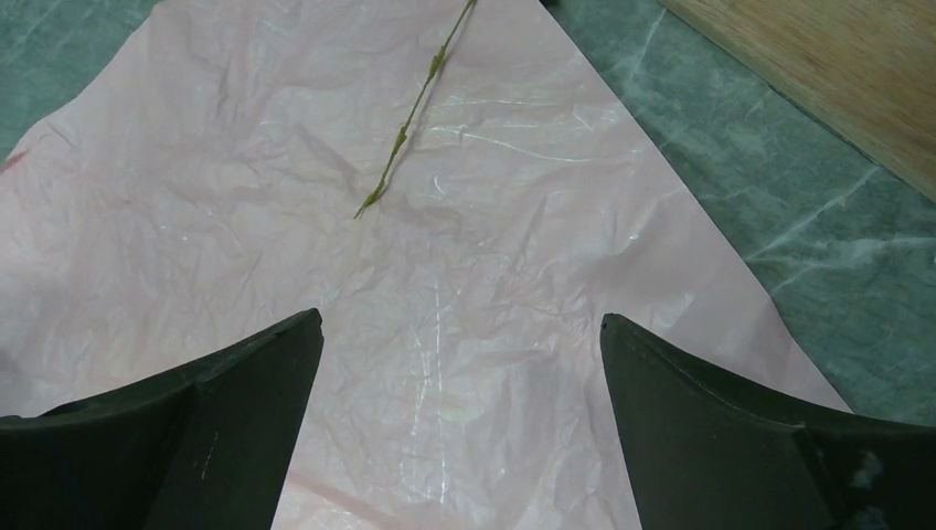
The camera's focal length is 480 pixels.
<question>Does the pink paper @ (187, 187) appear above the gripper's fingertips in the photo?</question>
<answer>Yes</answer>
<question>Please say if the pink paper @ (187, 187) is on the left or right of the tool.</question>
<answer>Left</answer>
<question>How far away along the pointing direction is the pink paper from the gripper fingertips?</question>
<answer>8.0 in</answer>
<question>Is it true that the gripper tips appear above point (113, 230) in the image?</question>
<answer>No</answer>
